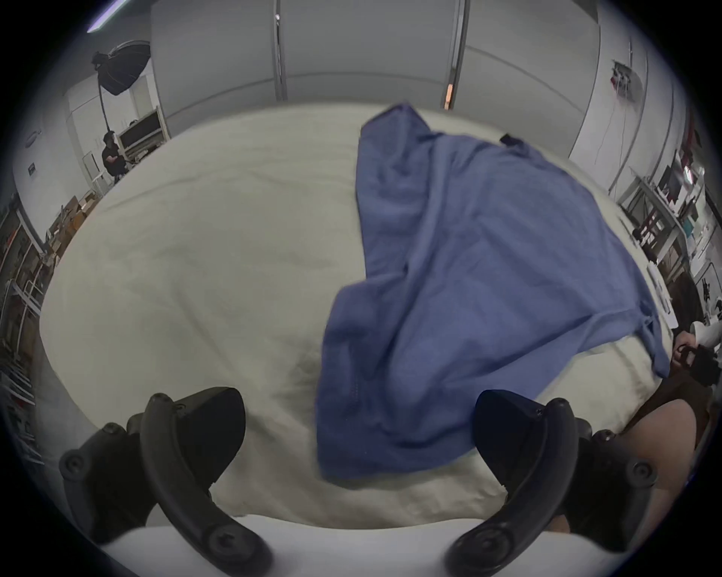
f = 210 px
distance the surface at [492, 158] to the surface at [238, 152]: 45.3 centimetres
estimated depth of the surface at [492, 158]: 30.4 centimetres
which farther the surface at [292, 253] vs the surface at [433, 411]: the surface at [292, 253]
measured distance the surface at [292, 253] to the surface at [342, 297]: 5.6 centimetres
